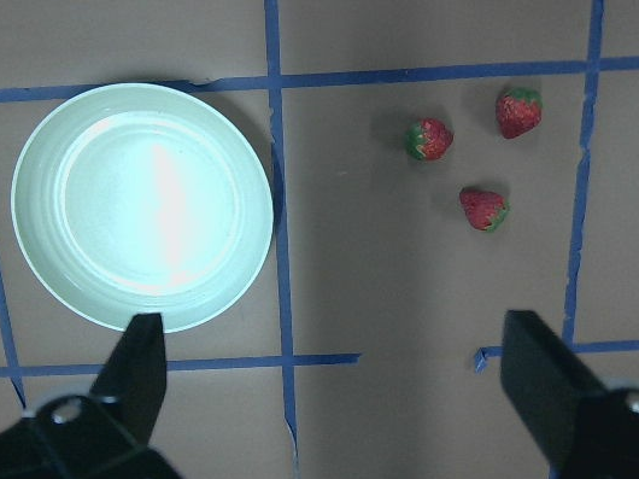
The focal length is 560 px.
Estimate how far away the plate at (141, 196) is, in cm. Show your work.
Actual size: about 19.6 cm
Opposite edges: (11, 200), (271, 212)
Size in pixels = sqrt((271 - 11)^2 + (212 - 200)^2) = 260 px
Depth = focal length * actual size / size in pixels = 560 * 19.6 / 260 = 42.2 cm
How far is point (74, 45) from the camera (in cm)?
41.7
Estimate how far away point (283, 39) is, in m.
0.416
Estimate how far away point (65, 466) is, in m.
0.082
